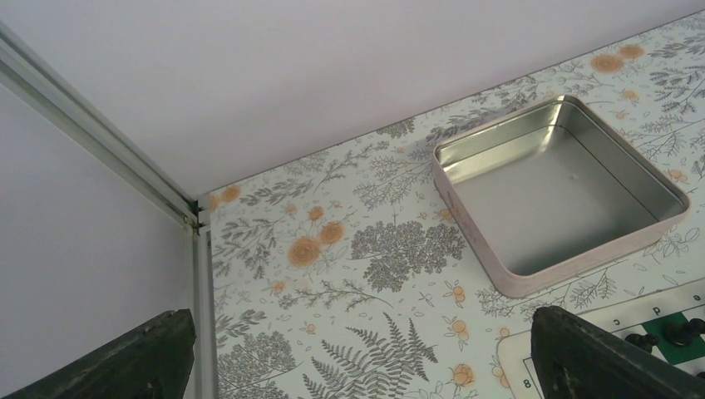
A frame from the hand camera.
Q1. Is the surface at (x=320, y=127) farther from the camera than the surface at (x=337, y=52)?
A1. yes

Q2. Please report the distance between the lens and the surface at (x=365, y=80). (in mm) Leave out the unit.
A2. 473

Q3. Any idea how far the surface at (x=51, y=282) is from the surface at (x=87, y=86) (mm)? Leave out the unit.
A3. 209

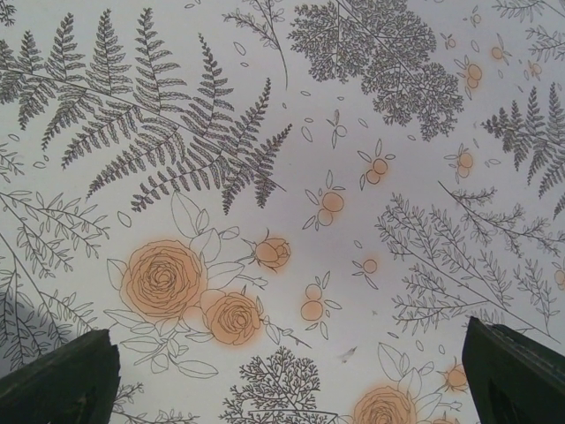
Q4. Is the surface at (x=92, y=397) farther from the camera than the surface at (x=227, y=41)?
A4. no

Q5. Please report the distance between the lens and the surface at (x=261, y=175). (in mm) Leave out the unit.
A5. 207

Q6. Any idea how far the surface at (x=261, y=175) is from the surface at (x=224, y=313) (mm)? Leave out the unit.
A6. 75

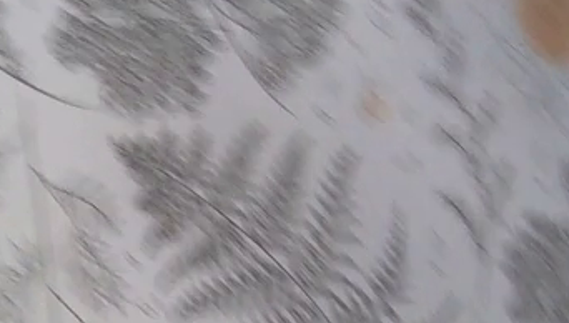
Q7. Is the surface at (x=238, y=280) farther from the camera than the surface at (x=534, y=40)?
A7. no

Q8. Please report the distance between the lens and the surface at (x=212, y=283). (in mm) Leave out the unit.
A8. 247

Q9. Any idea how far the surface at (x=238, y=280) is from the surface at (x=212, y=283) (mm)? Leave out the unit.
A9. 10

